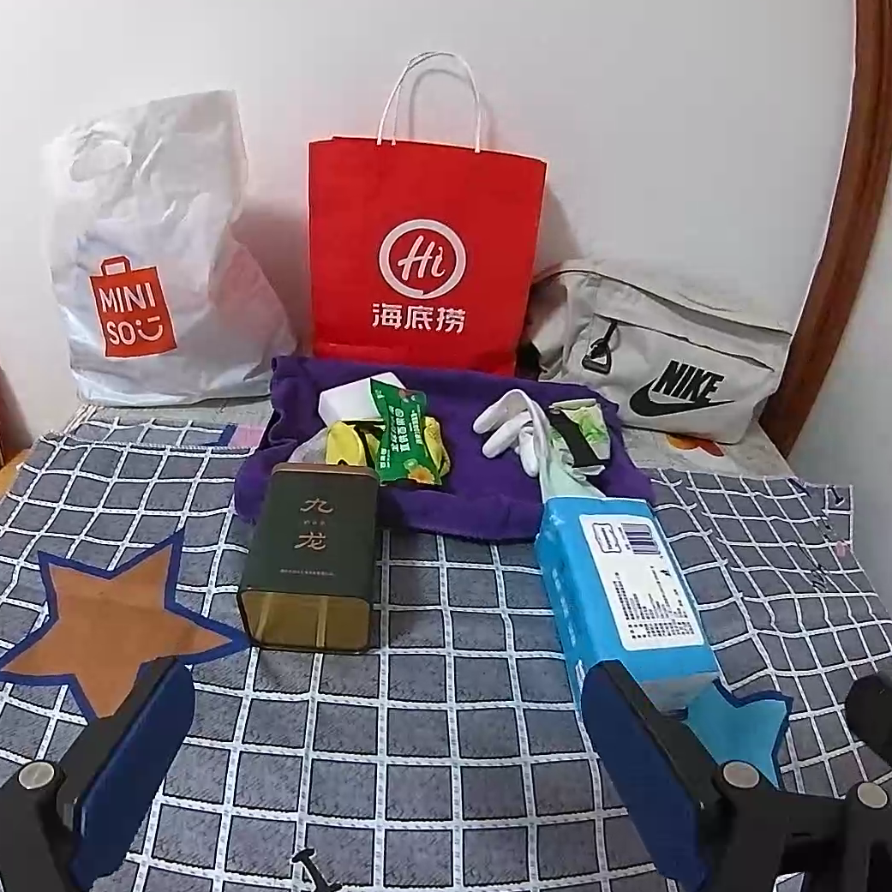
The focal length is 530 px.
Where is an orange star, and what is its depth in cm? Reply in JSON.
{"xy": [110, 620], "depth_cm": 33.1}
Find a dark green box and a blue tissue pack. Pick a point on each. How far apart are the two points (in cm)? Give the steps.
Dark green box: at (311, 560), depth ≈ 30.8 cm
Blue tissue pack: at (624, 595), depth ≈ 30.9 cm
Gap in the image plane ≈ 19.6 cm
Depth gap = 30.9 - 30.8 = 0.1 cm
Total distance = √(gap in the image plane² + depth gap²) = √(19.6² + 0.1²) = 19.6 cm
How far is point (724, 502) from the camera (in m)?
0.483
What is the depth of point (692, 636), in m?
0.289
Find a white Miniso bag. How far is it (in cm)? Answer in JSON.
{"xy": [148, 269], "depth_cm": 39.1}
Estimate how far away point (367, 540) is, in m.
0.326
